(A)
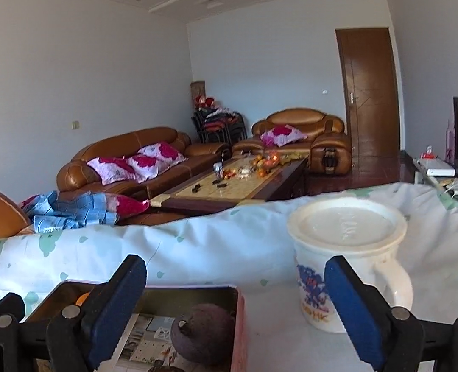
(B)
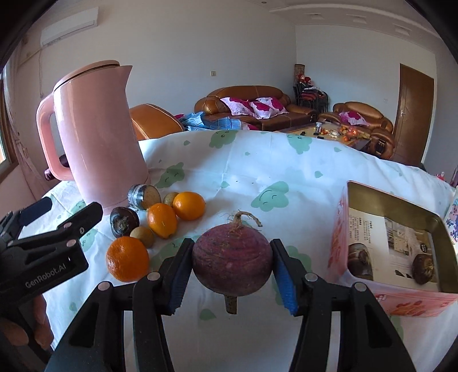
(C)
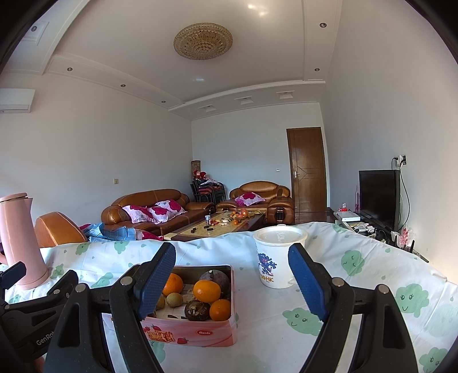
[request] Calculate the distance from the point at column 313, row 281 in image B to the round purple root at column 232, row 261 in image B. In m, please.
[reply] Around 0.04 m.
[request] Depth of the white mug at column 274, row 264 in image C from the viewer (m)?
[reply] That's 0.27 m.
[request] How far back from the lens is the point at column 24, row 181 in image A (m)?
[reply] Approximately 1.99 m.
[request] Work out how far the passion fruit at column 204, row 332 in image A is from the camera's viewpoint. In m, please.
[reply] I'd estimate 0.17 m.
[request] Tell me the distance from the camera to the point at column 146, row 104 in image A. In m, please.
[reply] That's 3.55 m.
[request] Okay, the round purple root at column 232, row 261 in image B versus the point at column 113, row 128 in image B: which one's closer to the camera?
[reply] That's the round purple root at column 232, row 261 in image B.
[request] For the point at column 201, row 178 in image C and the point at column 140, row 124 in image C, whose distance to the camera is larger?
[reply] The point at column 201, row 178 in image C, by depth.
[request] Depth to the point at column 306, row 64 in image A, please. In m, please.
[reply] Estimated at 3.72 m.
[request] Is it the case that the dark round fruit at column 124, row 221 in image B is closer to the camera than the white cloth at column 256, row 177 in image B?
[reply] Yes.
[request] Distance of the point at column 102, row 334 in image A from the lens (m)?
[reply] It's about 0.06 m away.
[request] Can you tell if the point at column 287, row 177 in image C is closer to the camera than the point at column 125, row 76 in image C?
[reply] No.
